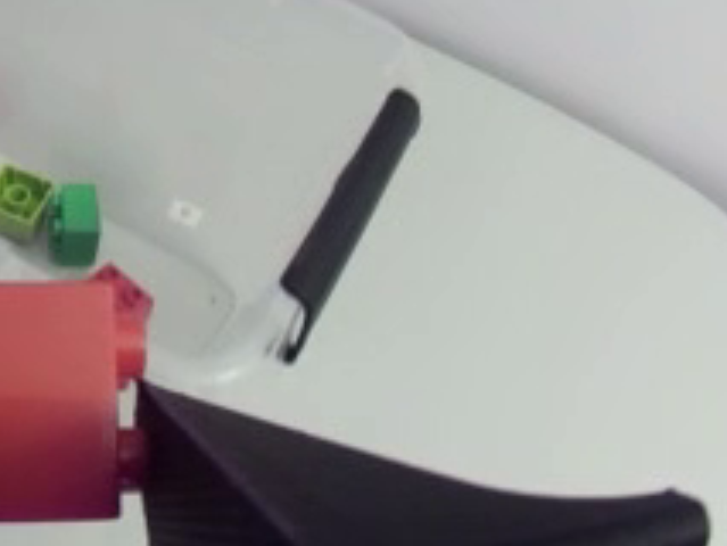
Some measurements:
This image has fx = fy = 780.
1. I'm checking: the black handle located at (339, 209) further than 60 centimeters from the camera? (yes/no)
No
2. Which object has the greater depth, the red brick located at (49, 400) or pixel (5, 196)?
Pixel (5, 196)
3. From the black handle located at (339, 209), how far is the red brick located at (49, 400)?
15 centimeters
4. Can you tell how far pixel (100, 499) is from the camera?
9 centimeters
